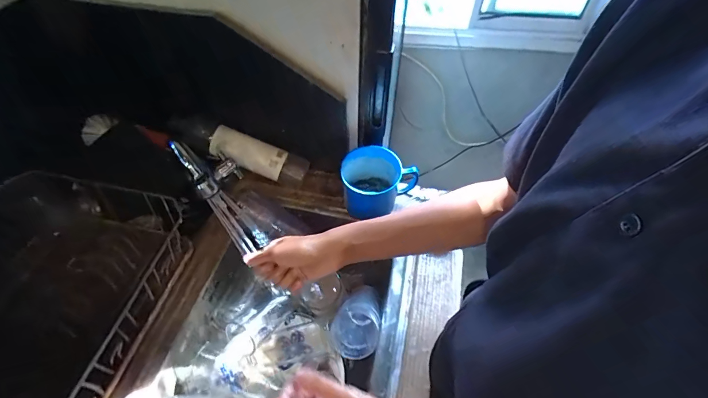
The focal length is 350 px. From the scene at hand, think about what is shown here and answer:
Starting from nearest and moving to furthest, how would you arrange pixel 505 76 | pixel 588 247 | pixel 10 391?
pixel 588 247
pixel 10 391
pixel 505 76

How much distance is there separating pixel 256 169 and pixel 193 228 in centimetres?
16.0

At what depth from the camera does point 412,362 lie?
53.1 centimetres

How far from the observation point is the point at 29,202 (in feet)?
1.886

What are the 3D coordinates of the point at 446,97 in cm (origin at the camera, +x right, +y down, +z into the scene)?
(33.6, -36.7, 125.5)

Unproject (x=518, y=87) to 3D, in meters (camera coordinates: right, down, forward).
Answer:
(0.582, -0.393, 1.226)

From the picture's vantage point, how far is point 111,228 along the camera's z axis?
0.619 meters

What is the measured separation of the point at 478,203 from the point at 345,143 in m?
0.322

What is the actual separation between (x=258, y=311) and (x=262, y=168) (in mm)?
269

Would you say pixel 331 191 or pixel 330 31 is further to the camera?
pixel 331 191

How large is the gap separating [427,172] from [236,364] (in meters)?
1.195

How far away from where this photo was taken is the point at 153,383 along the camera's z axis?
51.3 cm

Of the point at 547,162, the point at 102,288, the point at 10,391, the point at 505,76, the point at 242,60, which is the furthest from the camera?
the point at 505,76

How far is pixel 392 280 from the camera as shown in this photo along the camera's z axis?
0.626m

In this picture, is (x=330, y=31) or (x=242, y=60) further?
(x=242, y=60)

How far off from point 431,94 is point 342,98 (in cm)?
83.4

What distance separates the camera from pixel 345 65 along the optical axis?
57.2 cm

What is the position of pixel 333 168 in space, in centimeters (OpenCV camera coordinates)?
(-4.5, -6.5, 73.8)

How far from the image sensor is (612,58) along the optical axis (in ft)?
0.805

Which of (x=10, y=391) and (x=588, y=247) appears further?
(x=10, y=391)

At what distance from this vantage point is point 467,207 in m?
0.461

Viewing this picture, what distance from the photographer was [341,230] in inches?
19.30

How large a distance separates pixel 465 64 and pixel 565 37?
12.28 inches
